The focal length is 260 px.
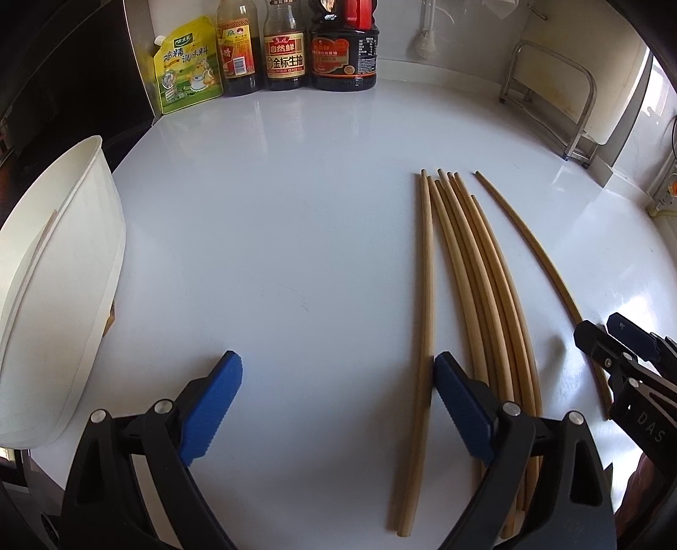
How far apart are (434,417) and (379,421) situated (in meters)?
0.027

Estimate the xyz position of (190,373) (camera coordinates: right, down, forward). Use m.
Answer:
(-0.077, 0.047, 0.113)

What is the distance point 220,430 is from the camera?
0.100m

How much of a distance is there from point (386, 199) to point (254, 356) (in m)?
0.134

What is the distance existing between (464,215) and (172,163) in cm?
28.5

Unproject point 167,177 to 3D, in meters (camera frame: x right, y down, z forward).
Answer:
(-0.169, -0.105, 0.201)

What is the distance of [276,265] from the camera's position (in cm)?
14.7

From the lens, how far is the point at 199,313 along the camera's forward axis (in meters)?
0.131

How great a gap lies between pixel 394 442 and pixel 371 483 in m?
0.023

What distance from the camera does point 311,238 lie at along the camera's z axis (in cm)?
15.7

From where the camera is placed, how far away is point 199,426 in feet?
0.222

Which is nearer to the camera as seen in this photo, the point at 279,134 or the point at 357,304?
the point at 357,304

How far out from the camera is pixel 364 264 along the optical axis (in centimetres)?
14.7

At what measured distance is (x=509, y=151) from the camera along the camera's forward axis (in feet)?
0.763

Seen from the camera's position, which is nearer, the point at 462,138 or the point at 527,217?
the point at 527,217

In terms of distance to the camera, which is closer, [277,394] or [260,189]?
[277,394]

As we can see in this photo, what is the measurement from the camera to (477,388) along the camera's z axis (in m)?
0.079
